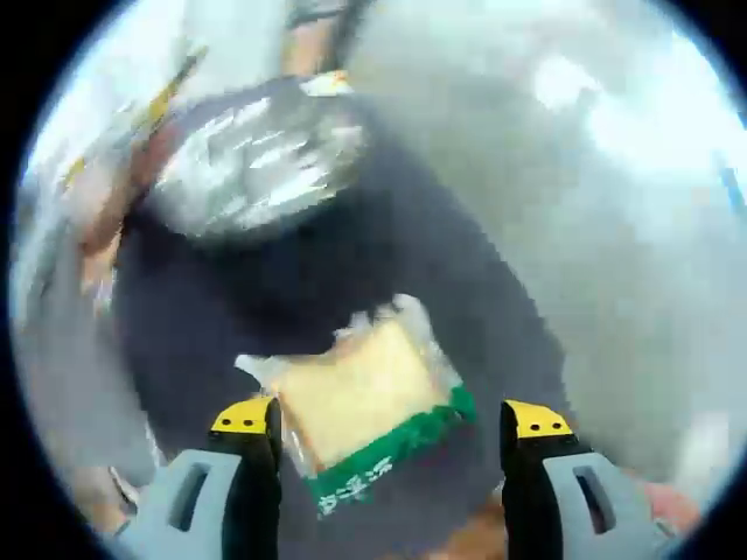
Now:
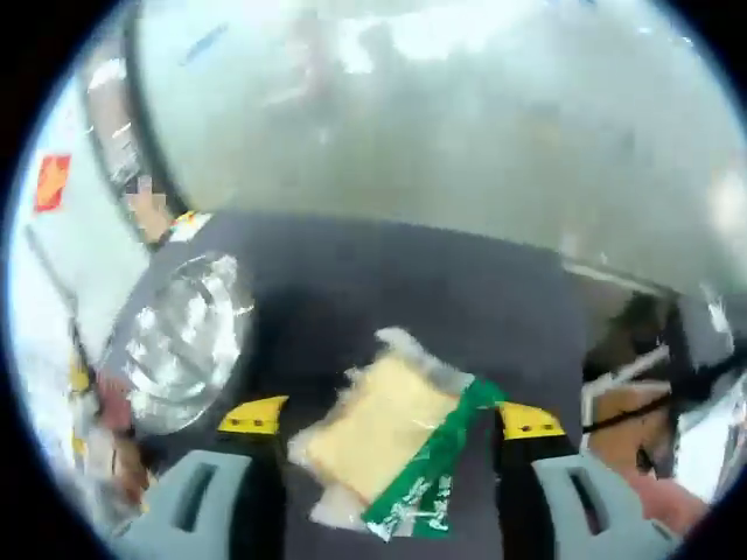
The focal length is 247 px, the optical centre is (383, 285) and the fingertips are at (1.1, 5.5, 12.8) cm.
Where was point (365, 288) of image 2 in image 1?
[416, 253]
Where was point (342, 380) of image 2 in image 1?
[346, 324]
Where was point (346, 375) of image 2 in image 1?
[352, 318]
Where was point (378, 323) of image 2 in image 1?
[406, 288]
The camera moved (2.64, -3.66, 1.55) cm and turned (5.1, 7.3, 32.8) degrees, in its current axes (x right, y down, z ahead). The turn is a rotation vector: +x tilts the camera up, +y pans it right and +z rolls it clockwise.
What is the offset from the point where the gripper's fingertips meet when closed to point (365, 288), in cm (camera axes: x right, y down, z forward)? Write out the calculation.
In image 1: (416, 253)
Lens distortion: too large to triangulate
Depth by eye ≈ 38.5 cm
Right of the camera = (x - centre x) * depth / focal length = (365 - 383) * 38.5 / 247 = -2.8 cm
Down from the camera = (y - centre y) * depth / focal length = (288 - 285) * 38.5 / 247 = 0.5 cm
Offset = (right, down, depth) - fingertips = (-2.8, 0.5, 38.5) - (1.1, 5.5, 12.8) = (-3.9, -5.0, 25.7) cm
Between the fingers? no
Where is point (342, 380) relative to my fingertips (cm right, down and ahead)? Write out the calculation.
In image 1: (346, 324)
Lens distortion: too large to triangulate
Depth by eye ≈ 29.6 cm
Right of the camera ≈ -5.2 cm
Down from the camera ≈ 12.2 cm
Offset = (right, down, depth) - fingertips = (-5.2, 12.2, 29.6) - (1.1, 5.5, 12.8) = (-6.3, 6.7, 16.8) cm
Between the fingers? no
